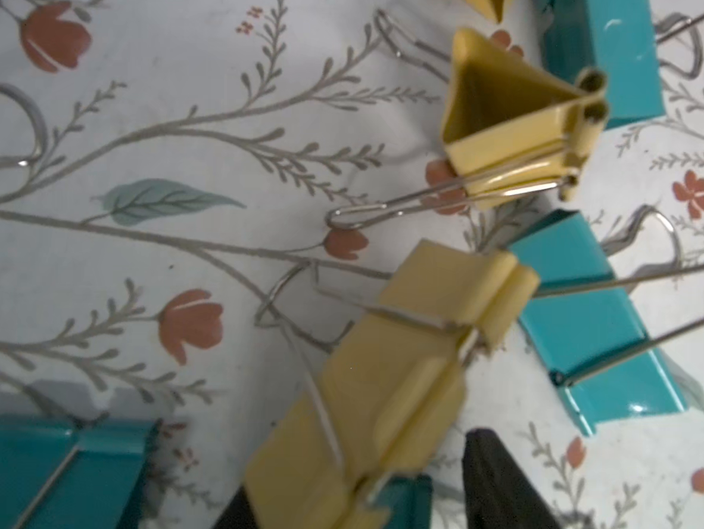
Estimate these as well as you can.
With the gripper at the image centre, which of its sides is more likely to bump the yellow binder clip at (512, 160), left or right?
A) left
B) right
B
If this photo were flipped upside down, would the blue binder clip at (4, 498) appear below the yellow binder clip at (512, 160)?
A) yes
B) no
B
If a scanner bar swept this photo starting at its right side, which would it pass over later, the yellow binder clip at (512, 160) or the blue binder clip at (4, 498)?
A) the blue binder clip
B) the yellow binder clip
A
